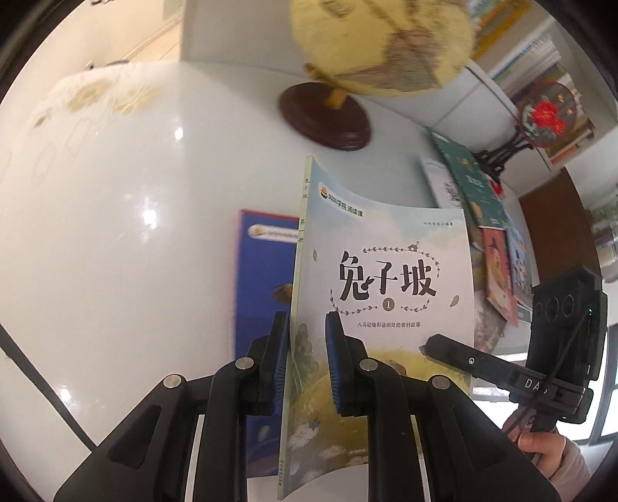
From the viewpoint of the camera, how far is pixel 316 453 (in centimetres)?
10.0

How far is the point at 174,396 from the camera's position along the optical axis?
56mm

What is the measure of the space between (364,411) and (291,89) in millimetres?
326

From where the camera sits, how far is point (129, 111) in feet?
0.58

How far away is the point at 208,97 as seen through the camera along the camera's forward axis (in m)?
0.22

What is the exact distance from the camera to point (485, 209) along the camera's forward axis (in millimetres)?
334

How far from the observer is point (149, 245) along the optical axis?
0.16 m

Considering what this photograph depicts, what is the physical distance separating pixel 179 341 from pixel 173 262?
0.06 metres

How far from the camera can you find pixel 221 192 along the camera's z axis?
0.19 meters

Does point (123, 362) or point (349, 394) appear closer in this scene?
point (349, 394)

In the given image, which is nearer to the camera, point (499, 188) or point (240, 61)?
point (240, 61)

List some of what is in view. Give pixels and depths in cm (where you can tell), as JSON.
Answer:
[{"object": "blue book", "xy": [263, 270], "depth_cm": 18.0}, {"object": "pale book", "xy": [382, 278]}]

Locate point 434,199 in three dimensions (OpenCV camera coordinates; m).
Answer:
(0.185, -0.082, 0.304)

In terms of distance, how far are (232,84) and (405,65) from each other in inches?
8.65

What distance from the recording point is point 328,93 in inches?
10.42

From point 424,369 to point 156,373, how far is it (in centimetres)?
19.3

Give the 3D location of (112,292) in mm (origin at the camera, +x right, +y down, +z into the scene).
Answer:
(-148, 28, 134)

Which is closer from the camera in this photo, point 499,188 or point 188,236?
point 188,236
